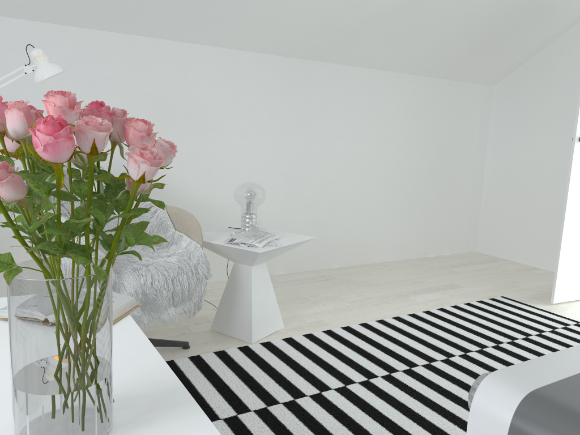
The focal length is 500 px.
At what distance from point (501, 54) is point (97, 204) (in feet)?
14.1

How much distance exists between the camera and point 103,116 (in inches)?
33.7

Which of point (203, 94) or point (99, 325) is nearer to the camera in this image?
point (99, 325)

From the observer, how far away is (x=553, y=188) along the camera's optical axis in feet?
14.3

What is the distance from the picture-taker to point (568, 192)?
130 inches

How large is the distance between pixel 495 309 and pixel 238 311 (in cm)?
174

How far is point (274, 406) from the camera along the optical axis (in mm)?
1980

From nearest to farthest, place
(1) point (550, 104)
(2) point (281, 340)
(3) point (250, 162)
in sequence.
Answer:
(2) point (281, 340) → (3) point (250, 162) → (1) point (550, 104)

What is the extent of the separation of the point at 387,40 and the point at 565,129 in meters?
1.78

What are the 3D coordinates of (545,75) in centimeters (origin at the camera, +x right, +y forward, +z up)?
(222, 437, 124)

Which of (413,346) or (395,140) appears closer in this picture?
(413,346)

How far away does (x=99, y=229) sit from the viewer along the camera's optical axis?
2.62 ft

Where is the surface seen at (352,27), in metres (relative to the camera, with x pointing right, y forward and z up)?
(0.43, 3.49, 1.32)

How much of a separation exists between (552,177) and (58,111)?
444 cm

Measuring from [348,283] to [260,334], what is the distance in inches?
49.5

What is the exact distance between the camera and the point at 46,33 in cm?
283

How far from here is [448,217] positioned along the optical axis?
15.7 feet

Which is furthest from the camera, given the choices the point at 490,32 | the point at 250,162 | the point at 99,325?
the point at 490,32

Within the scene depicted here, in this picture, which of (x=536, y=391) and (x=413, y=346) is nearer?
(x=536, y=391)

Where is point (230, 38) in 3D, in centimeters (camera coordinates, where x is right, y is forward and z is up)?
(-39, 330, 117)

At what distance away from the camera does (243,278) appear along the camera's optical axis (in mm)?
2646

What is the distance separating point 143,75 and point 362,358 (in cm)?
213

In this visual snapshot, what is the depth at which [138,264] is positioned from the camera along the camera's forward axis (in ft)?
7.15
